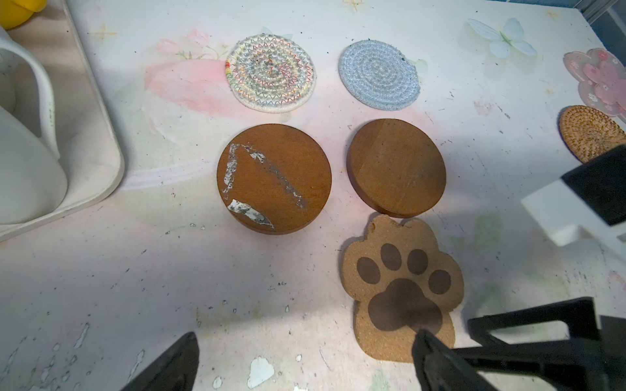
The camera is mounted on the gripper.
> Tell me how far into the scene the clean brown disc at <396, 165> sits, measured from the camera.
a. 157 millimeters
b. 234 millimeters
b.
> Tell me how far into the scene the white woven round at <271, 72> sits, measured from the camera.
a. 407 millimeters
b. 161 millimeters
c. 256 millimeters
d. 101 millimeters
c.
> Tell me how far into the scene the spot at pixel <268, 246> sits, measured from the camera.
a. 323 millimeters
b. 531 millimeters
c. 197 millimeters
c.
> Tell me how far into the scene the light blue woven round at <379, 74> sits, measured from the camera.
a. 280 millimeters
b. 175 millimeters
a.
> Tell me how far into the scene the tray at <113, 162> sits, measured from the camera.
a. 197 millimeters
b. 105 millimeters
c. 692 millimeters
d. 369 millimeters
a.
> Tell me how far into the scene the scuffed brown disc at <274, 176> sits, measured from the camera.
a. 356 millimeters
b. 210 millimeters
b.
> In this picture, how far from the camera is the spot at pixel <345, 88>?
a. 132 millimeters
b. 271 millimeters
b.
> Report the depth value at the spot at pixel <165, 77>.
a. 235 millimeters
b. 126 millimeters
a.
